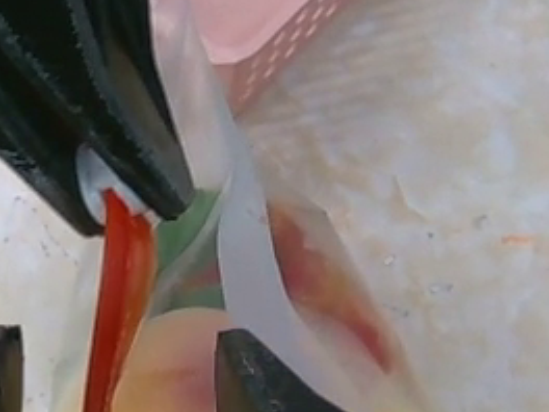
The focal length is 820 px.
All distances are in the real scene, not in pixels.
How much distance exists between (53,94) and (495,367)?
0.985 feet

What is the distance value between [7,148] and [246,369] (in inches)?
2.00

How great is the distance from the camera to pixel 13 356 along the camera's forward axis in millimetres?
131

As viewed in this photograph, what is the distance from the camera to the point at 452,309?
381 mm

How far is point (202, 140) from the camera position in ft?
0.61

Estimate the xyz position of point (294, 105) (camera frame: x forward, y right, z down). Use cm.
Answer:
(40.7, 0.9, -4.9)

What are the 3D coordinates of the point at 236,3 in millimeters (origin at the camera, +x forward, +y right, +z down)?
(422, -20, -104)

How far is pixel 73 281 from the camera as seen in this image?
1.192 feet

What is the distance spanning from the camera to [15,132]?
0.403 ft

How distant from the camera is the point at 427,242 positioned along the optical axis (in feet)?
1.28

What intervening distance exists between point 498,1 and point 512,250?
0.13m

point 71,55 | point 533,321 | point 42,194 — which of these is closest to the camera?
point 71,55

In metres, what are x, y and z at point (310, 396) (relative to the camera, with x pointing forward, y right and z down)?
(0.109, 0.005, 0.025)

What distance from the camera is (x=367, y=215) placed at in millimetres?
392

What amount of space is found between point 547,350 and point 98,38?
0.31m

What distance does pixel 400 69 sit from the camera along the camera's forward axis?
41.9 centimetres

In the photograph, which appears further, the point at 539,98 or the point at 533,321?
the point at 539,98

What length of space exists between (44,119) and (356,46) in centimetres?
31.0

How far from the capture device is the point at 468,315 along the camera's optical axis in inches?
15.02

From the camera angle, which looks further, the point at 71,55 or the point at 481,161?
the point at 481,161

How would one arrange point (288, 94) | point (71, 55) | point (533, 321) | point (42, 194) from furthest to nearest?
point (288, 94) → point (533, 321) → point (42, 194) → point (71, 55)

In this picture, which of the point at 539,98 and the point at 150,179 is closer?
the point at 150,179

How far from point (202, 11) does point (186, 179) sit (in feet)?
0.93
